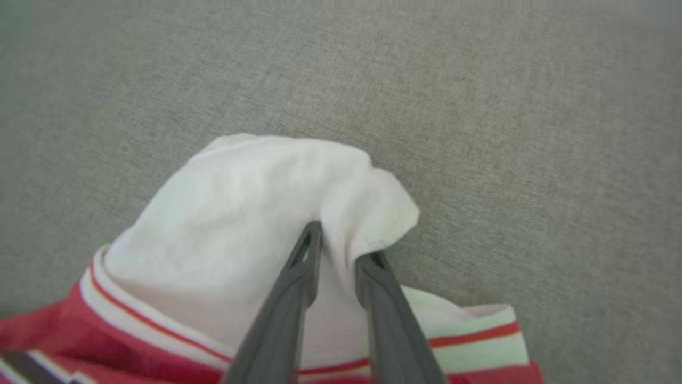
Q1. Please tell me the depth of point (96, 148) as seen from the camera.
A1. 13.9cm.

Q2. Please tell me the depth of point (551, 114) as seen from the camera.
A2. 13.6cm.

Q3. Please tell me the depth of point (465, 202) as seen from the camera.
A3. 12.4cm.

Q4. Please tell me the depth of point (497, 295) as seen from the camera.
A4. 11.4cm.

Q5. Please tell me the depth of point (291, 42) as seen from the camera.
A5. 15.2cm.

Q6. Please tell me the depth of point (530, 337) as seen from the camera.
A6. 11.0cm.

